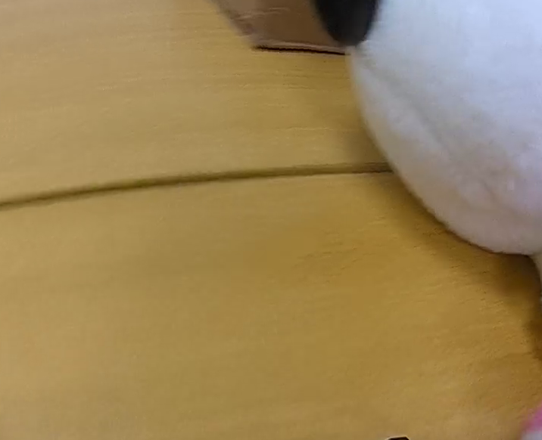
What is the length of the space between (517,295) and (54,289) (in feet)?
0.569

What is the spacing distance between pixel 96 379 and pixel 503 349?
0.138 m

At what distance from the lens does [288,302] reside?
14.5 cm

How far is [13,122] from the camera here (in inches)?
7.21

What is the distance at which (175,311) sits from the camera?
0.135 metres

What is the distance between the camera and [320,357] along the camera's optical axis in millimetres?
134

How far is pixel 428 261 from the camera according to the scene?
0.561 feet

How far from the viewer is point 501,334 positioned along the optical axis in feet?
0.505

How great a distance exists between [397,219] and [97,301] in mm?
118

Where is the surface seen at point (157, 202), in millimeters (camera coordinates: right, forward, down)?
(-41, 166, -7)

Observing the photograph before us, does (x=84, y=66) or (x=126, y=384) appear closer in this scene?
(x=126, y=384)

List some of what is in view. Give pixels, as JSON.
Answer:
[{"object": "panda", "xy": [496, 81]}]

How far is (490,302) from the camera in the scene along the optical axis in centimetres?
16.3

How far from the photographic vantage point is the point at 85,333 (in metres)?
0.124

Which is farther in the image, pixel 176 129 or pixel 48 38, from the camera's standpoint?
pixel 48 38

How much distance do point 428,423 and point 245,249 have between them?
0.270ft

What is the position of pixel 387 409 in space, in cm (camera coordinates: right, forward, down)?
(3.6, 12.6, 5.3)
